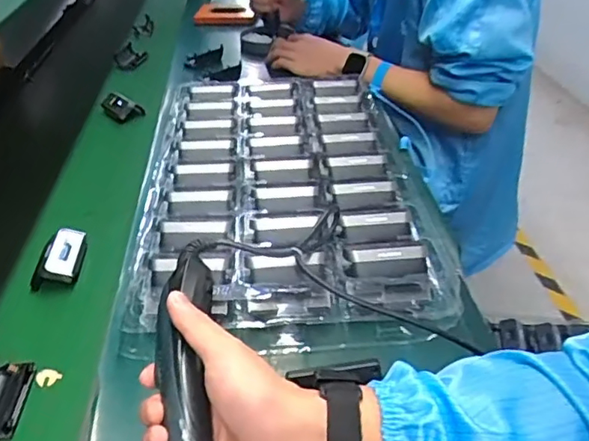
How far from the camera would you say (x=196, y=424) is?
363 mm

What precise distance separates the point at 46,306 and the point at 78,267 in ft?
0.17

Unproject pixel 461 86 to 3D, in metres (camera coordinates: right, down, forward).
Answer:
(0.237, -0.191, 0.802)

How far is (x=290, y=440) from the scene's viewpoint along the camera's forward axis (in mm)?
341

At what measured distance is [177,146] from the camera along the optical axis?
27.39 inches

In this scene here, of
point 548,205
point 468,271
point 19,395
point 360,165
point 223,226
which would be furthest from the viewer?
point 548,205

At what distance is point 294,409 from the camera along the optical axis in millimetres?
349

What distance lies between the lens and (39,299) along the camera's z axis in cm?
55.7

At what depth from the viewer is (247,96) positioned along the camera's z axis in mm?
815

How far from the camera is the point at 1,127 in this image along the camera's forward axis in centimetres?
122.7

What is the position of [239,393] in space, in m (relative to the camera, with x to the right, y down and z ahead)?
(-0.034, 0.108, 0.346)

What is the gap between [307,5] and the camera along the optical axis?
3.504 ft

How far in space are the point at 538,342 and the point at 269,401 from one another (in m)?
0.76

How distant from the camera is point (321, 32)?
3.867 ft

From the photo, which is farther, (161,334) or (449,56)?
(449,56)

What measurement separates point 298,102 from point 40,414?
0.52 metres

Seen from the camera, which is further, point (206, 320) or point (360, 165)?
point (360, 165)

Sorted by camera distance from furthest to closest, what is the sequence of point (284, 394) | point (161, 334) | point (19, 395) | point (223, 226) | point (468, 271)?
point (468, 271) > point (223, 226) > point (19, 395) > point (161, 334) > point (284, 394)

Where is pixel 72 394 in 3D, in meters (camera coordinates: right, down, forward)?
(-0.186, 0.146, 0.458)

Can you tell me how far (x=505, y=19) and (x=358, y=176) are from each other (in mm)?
320

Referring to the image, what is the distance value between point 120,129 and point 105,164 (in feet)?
0.28

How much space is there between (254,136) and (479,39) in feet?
1.08

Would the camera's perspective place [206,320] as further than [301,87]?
No
